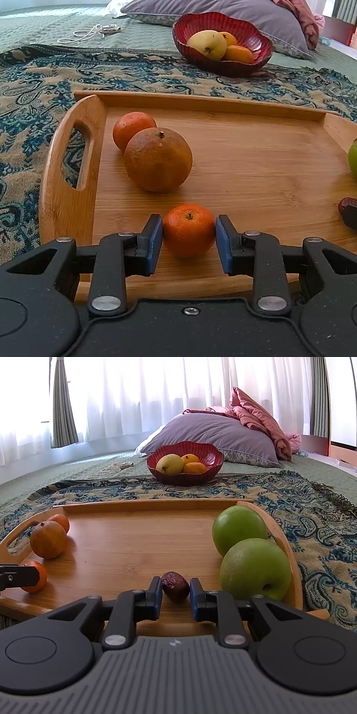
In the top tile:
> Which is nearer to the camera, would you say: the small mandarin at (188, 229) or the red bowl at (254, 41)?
small mandarin
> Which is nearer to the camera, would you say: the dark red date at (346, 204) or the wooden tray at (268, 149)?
dark red date
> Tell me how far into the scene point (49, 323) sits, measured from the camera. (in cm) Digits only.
5.3
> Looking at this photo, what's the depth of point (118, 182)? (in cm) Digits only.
22.5
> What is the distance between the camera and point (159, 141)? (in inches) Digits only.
7.8
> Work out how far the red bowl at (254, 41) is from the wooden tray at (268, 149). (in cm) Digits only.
38.8
